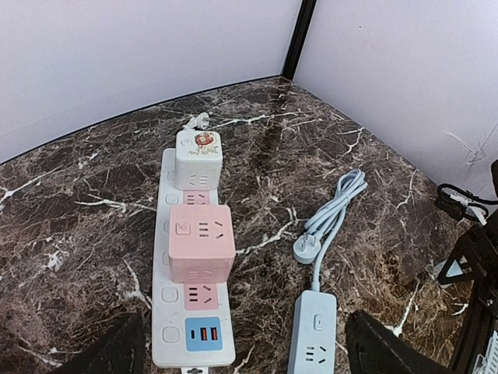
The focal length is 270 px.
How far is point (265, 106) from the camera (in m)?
0.602
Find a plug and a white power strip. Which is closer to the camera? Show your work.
Plug: pixel (306, 247), depth ≈ 33.0 cm
White power strip: pixel (192, 338), depth ≈ 22.3 cm
Comparison: 22.3 < 33.0
Closer to the camera: white power strip
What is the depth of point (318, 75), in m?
0.755
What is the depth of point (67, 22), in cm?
31.3
